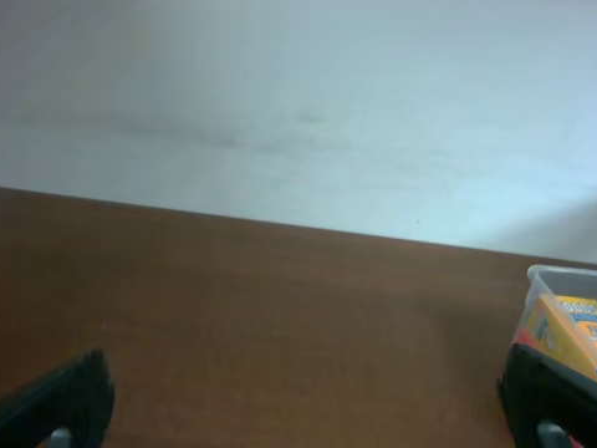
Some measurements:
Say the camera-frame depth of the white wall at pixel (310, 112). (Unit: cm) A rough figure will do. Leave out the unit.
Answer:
58
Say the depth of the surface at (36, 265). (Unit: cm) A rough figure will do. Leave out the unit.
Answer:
50
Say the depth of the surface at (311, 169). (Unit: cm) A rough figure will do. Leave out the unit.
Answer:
62
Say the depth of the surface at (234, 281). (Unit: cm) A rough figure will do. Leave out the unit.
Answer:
51
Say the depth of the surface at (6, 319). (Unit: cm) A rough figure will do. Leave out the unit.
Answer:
41
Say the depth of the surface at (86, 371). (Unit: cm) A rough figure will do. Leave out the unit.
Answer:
9
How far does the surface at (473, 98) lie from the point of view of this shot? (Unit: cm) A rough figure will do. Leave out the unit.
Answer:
55
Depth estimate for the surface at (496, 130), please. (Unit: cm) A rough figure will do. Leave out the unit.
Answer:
57
